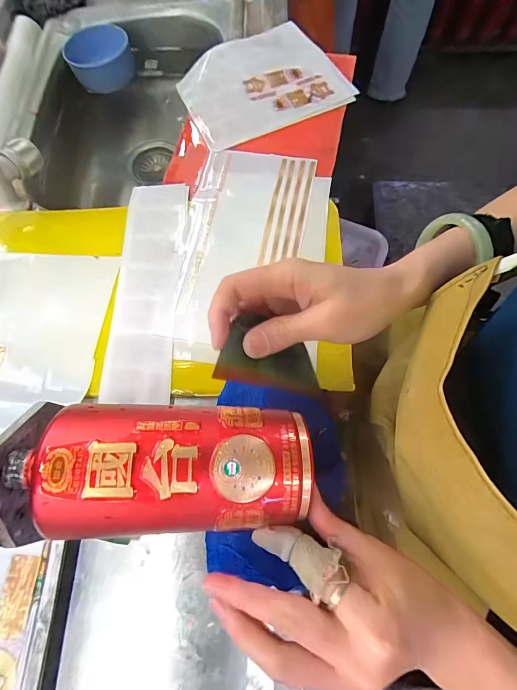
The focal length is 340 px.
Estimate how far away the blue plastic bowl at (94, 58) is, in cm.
58.9
